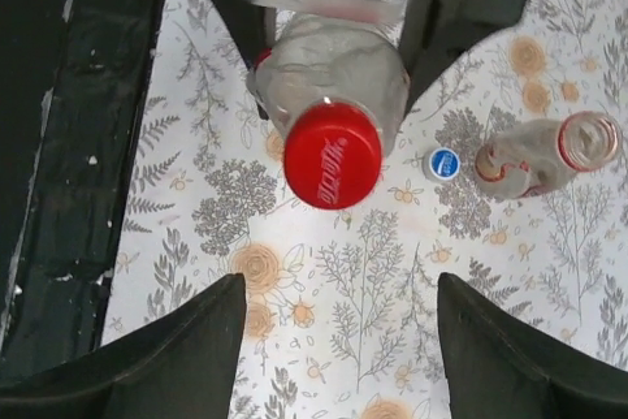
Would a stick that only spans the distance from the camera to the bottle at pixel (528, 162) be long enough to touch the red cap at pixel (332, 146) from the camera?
Yes
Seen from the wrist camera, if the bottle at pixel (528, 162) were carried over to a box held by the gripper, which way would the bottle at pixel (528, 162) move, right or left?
Left
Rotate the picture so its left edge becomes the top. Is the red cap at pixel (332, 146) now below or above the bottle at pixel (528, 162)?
Above
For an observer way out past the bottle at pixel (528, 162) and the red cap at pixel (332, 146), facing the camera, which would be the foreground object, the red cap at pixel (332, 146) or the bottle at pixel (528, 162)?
The bottle
